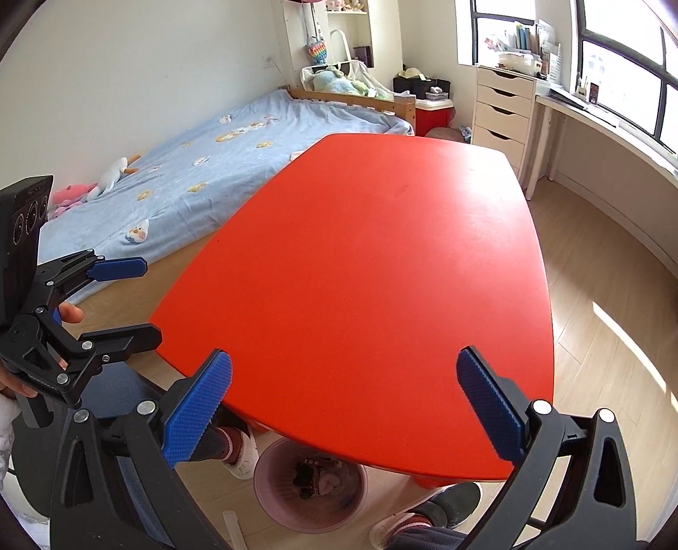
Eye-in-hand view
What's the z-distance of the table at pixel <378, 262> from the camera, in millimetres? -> I'd estimate 351 mm.
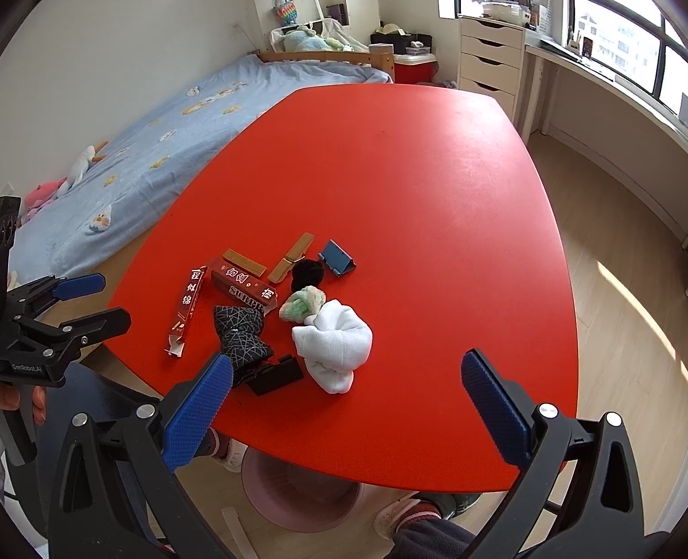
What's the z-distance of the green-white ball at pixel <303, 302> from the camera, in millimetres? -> I'd estimate 213 mm.
